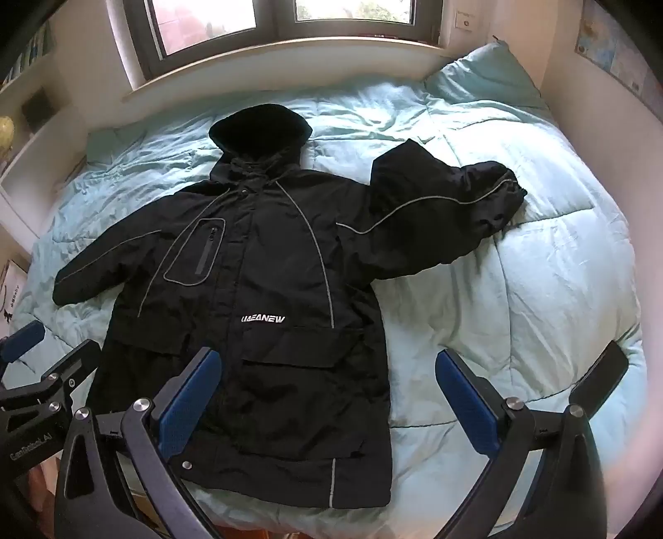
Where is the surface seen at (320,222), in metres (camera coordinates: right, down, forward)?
(-0.020, -0.100, 0.485)

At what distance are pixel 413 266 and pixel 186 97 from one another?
1.059m

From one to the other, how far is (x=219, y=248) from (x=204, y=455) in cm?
37.7

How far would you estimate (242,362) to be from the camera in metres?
0.349

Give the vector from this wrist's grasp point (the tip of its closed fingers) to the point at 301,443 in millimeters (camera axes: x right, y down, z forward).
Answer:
(-42, 190, 159)

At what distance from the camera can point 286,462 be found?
272 mm

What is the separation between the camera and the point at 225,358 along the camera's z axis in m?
0.355

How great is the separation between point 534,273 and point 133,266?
77.1cm

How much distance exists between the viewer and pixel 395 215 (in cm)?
38.1

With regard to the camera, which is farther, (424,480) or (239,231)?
(239,231)

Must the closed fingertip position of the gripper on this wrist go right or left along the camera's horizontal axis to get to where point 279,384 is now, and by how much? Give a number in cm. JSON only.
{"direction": "left", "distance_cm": 7.4}

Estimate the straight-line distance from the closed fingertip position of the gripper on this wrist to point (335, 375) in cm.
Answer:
23.9

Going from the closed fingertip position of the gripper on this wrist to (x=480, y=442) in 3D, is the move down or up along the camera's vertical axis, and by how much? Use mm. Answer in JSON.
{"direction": "down", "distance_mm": 23}

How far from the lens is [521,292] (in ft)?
1.119

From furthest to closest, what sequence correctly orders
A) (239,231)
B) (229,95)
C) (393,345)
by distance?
(229,95)
(239,231)
(393,345)

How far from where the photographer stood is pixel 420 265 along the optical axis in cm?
35.6

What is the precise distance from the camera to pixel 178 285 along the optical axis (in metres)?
0.421

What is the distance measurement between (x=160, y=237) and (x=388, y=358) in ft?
1.732

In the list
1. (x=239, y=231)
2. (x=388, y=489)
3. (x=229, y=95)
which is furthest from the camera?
(x=229, y=95)

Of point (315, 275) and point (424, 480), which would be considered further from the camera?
point (315, 275)

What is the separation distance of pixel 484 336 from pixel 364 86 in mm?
797

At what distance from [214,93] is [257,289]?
863 millimetres

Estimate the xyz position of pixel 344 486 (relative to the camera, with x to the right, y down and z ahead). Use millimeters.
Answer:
(16, 267, 240)

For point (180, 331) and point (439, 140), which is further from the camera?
point (439, 140)

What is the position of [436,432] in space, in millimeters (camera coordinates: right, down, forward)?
(151, 226, 294)

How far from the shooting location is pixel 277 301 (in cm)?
40.3

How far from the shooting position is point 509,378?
0.324 metres
